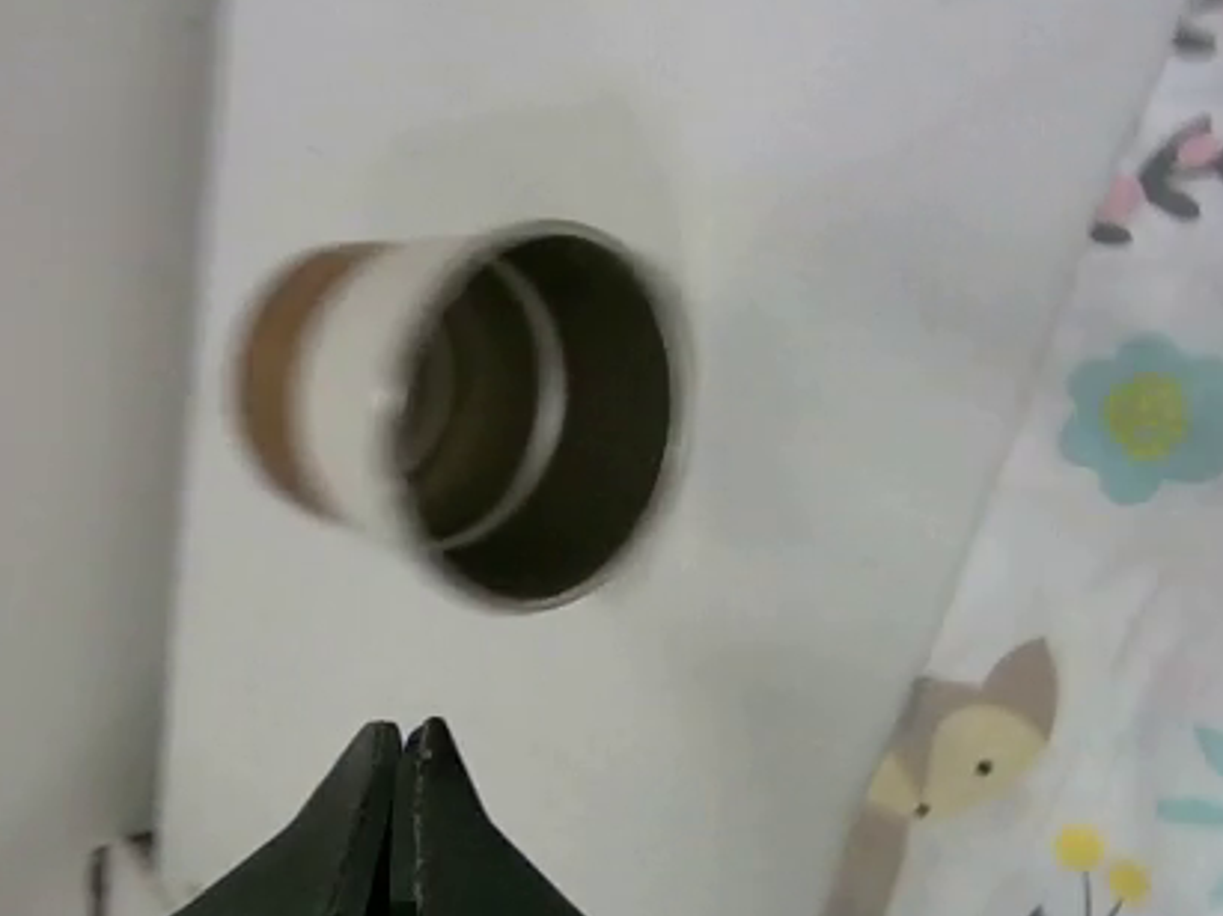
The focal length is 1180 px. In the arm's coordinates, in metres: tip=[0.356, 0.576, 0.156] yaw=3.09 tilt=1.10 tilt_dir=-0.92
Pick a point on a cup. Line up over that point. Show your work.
Cup: pixel (465, 400)
Where the gripper would land: (929, 639)
Offset right in the picture ≈ -0.118 m
Offset up in the picture ≈ 0.049 m
Picture right, in the arm's axes = (cos(yaw), sin(yaw)) = (cos(3.09), sin(3.09)) = (-0.999, 0.052)
Picture up, in the arm's axes = (-sin(yaw), cos(yaw)) = (-0.052, -0.999)
Move = offset right × picture right + offset up × picture up = -0.118 × (-0.999, 0.052) + 0.049 × (-0.052, -0.999) = (0.115, -0.055) m
Target = tip + move = (0.356, 0.576) + (0.115, -0.055) = (0.471, 0.521) m
Distance to move = √(0.115² + (-0.055)²) = 0.127 m
Lined up before moving (within 0.02 m)? 0.127 ≥ 0.02, so no
